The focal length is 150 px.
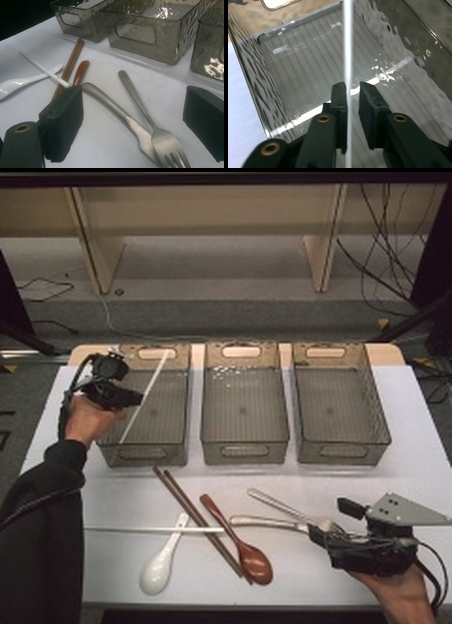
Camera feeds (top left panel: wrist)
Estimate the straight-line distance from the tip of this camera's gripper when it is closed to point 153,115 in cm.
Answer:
9.4

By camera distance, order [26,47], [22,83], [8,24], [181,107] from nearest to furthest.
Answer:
[181,107] < [22,83] < [26,47] < [8,24]

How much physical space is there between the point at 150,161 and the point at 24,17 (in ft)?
2.215

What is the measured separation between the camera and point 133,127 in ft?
0.592

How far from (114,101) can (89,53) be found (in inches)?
5.98

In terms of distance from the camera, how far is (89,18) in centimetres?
31.2

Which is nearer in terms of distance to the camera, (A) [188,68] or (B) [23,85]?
(A) [188,68]

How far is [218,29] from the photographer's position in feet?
0.527

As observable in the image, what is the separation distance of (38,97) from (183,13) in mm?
379

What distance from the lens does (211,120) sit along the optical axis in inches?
2.92

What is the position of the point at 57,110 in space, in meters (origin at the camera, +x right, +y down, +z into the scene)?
(-0.024, 0.011, 0.067)

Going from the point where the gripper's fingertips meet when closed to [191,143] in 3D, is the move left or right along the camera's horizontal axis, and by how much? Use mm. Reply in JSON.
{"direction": "right", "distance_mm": 70}

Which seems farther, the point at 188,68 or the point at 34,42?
the point at 34,42

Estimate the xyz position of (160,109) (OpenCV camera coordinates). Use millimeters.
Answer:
(63, 33, 194)

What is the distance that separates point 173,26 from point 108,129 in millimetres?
163

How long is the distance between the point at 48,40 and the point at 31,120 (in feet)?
0.856

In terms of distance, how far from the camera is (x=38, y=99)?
256 mm

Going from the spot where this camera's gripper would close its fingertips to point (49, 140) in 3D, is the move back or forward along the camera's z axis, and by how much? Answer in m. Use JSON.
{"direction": "back", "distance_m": 0.047}

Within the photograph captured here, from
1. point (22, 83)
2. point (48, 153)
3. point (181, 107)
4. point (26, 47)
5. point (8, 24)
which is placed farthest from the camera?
point (8, 24)

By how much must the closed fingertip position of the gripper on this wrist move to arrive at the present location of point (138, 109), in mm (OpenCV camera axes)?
(21, 27, 92)

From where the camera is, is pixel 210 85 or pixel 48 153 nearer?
pixel 48 153

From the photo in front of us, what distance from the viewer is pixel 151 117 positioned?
19.0 cm

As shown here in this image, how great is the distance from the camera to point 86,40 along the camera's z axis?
37.3cm

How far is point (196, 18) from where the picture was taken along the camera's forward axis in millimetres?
234

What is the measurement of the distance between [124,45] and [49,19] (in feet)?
1.193

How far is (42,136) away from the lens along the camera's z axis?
6.2 cm

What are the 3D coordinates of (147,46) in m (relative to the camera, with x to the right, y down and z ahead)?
(0.060, -0.064, 0.256)
